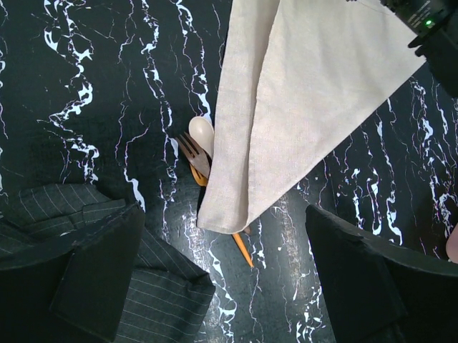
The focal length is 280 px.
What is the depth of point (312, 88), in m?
0.457
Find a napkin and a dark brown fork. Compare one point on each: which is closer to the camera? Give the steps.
Napkin: at (310, 66), depth ≈ 46.2 cm
Dark brown fork: at (195, 153), depth ≈ 36.5 cm
Comparison: 36.5 < 46.2
Closer to the camera: dark brown fork
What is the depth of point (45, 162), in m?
0.321
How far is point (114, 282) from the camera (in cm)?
11.0
